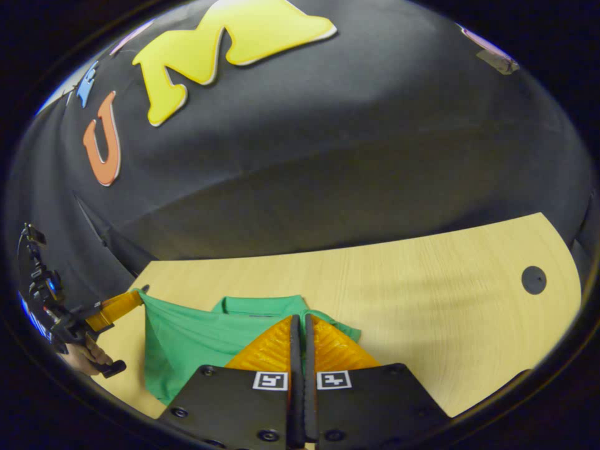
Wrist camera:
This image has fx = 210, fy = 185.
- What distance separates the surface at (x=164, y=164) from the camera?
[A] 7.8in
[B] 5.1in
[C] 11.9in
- C
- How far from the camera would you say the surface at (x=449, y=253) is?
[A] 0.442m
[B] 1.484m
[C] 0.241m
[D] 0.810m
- C
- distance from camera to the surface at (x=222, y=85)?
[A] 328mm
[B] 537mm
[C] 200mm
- C
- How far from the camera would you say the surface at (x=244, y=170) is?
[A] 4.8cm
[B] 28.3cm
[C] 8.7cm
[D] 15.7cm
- B
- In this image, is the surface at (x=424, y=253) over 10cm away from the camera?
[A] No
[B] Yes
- B
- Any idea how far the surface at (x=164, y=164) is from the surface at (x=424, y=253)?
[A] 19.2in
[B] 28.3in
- A
